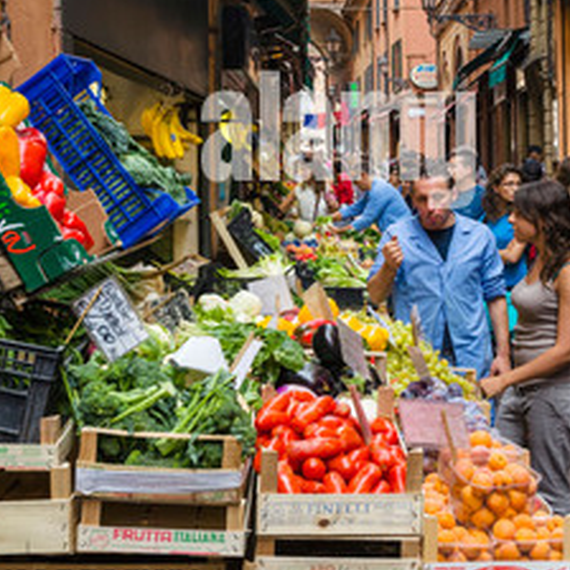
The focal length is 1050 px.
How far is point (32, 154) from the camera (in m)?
3.453
